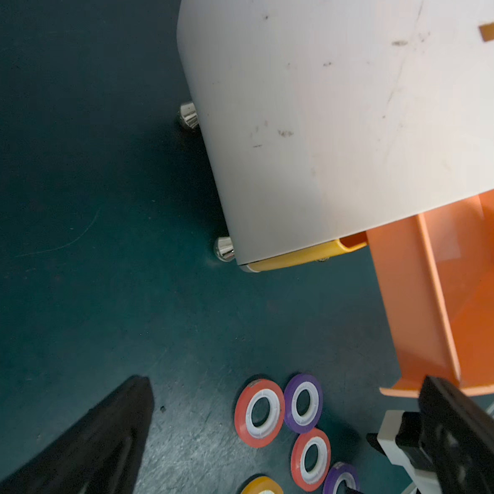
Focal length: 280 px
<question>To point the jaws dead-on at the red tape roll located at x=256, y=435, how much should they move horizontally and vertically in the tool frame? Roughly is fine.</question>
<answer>Left 3 centimetres and down 19 centimetres</answer>
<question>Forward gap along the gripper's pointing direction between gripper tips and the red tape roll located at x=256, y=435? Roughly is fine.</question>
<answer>9 centimetres</answer>
